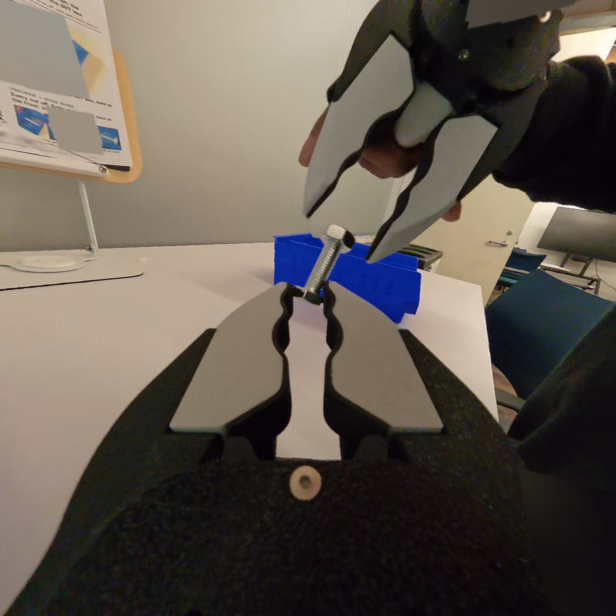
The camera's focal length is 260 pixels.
farthest of the spot at (373, 123) and the spot at (232, 329):
The spot at (373, 123)
the spot at (230, 479) ↔ the spot at (76, 389) distance:
23.8 cm
camera-to-spot at (432, 73) distance:
13.5 cm
the spot at (551, 273)–the spot at (373, 123) distance:
652.9 cm
the spot at (76, 389) vs the spot at (363, 251) farther:
The spot at (363, 251)
depth reading for the spot at (551, 273):
482.1 cm
sensor-to-spot at (230, 479) distance:
5.0 cm
